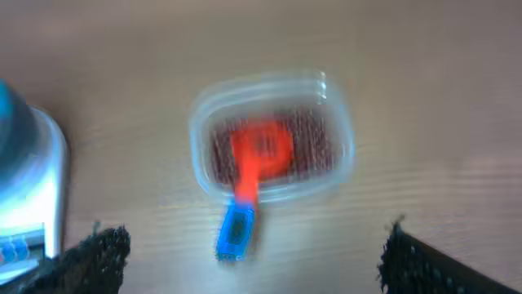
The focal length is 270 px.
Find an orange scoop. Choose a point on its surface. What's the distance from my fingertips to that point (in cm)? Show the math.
Where the fingertips would meet: pixel (258, 243), depth ≈ 9.5 cm
Orange scoop: pixel (262, 141), depth ≈ 29.7 cm
Forward = object depth − fingertip depth = 29.7 − 9.5 = 20.2 cm
Right of the fingertips ≈ 0.4 cm
Down from the fingertips ≈ -3.9 cm
Distance = √(forward² + right² + down²) = √(20.2² + 0.4² + (-3.9)²) = 20.6 cm
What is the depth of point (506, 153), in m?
0.317
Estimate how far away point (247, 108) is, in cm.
31.1
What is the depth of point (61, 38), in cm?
42.6
